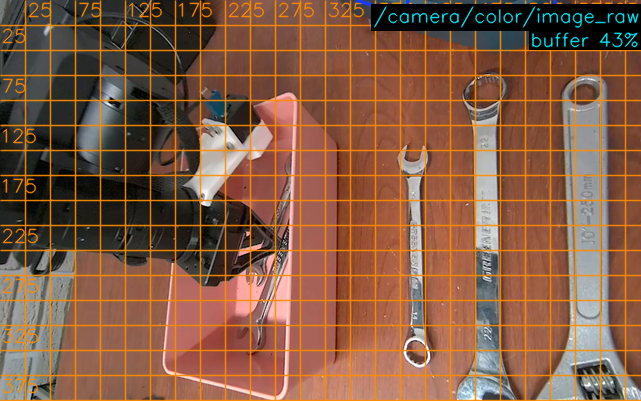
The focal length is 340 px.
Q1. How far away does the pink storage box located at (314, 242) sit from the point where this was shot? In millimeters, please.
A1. 294 mm

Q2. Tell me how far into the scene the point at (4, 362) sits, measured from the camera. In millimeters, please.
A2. 651 mm

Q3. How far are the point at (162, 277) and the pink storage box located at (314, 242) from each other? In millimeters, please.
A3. 319 mm

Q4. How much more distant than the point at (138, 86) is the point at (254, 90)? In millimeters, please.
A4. 268 mm

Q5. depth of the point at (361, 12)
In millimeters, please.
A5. 367 mm

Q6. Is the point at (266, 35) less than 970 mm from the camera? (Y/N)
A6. Y

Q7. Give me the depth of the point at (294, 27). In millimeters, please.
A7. 443 mm

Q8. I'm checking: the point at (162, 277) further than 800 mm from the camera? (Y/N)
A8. N

